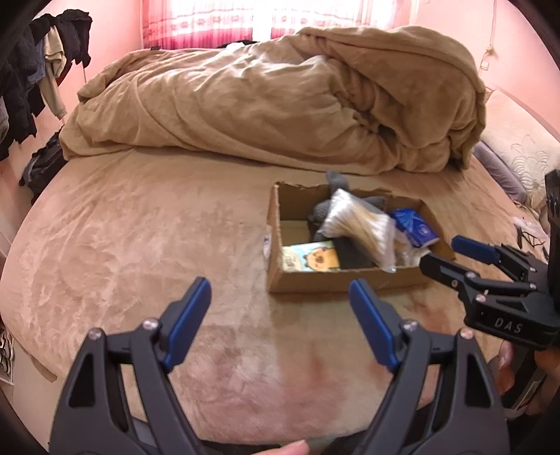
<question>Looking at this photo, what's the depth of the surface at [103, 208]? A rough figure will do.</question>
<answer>0.30 m</answer>
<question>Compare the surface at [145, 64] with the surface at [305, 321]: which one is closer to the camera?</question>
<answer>the surface at [305, 321]</answer>
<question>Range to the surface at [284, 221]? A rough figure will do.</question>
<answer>0.31 m</answer>
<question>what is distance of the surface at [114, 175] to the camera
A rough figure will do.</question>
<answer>0.36 m</answer>
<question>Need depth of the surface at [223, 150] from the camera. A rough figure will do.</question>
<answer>0.40 m</answer>
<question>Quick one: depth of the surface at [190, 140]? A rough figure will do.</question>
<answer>0.39 m</answer>
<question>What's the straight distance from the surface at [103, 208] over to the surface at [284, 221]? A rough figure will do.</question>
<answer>0.33 m</answer>
